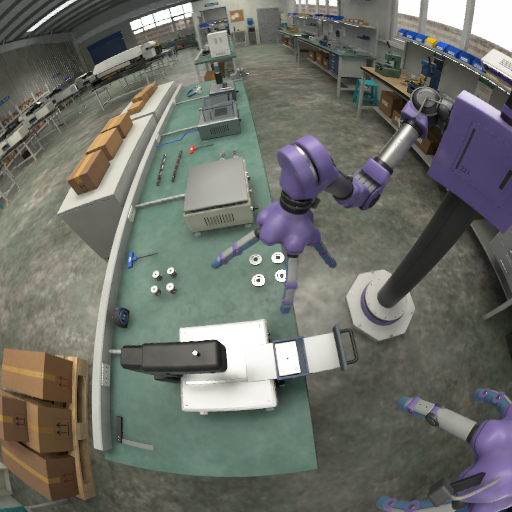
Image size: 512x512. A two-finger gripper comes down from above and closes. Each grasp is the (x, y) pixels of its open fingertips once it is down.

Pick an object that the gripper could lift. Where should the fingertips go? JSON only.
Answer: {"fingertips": [[250, 282], [268, 280]]}

